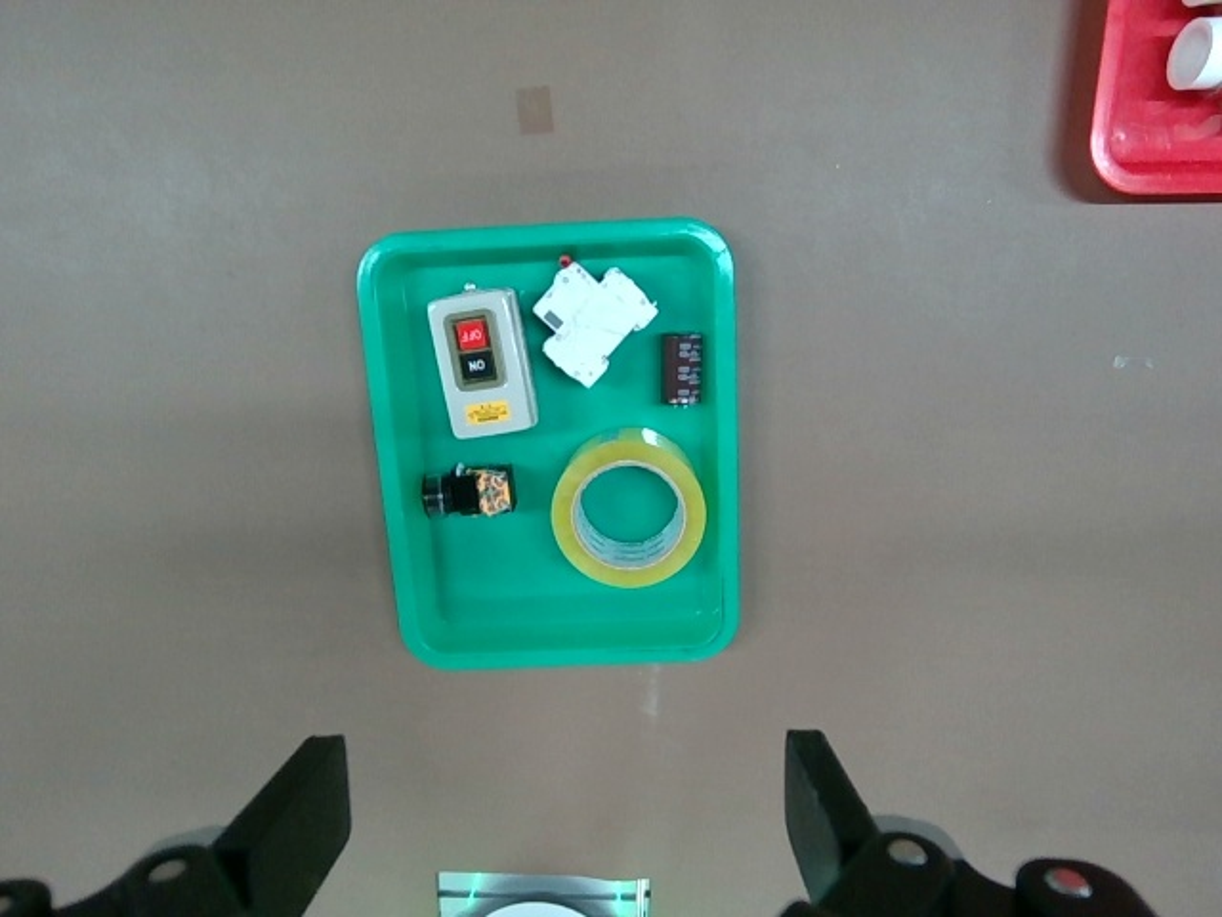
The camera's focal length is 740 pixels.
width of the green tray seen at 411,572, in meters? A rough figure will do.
0.26

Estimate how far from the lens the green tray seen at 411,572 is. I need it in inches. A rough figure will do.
22

